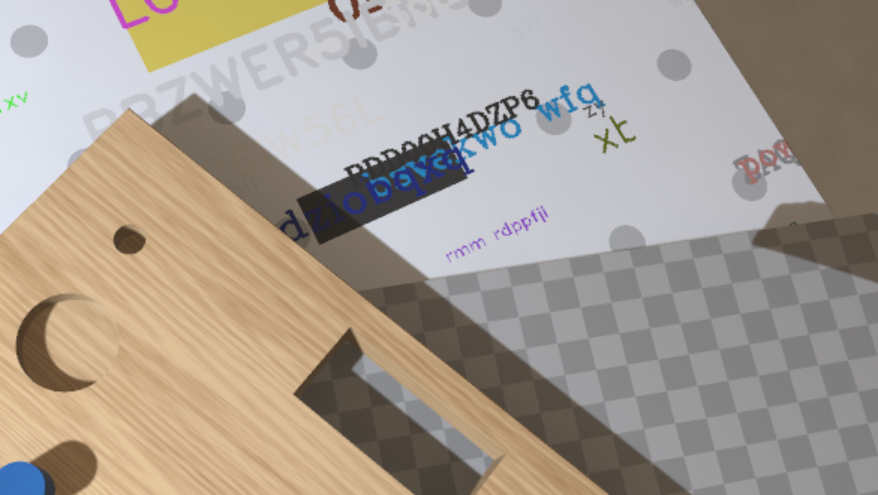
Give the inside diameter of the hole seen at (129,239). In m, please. 0.01 m
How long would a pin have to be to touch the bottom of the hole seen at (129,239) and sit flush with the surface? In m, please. 0.01 m
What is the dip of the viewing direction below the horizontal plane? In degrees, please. 69°
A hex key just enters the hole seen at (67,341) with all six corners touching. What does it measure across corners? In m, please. 0.03 m
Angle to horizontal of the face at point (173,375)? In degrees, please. 0°
